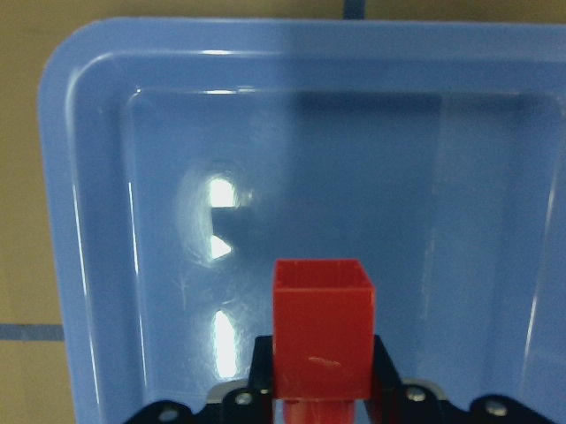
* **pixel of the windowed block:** no windowed block in this image
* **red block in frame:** true
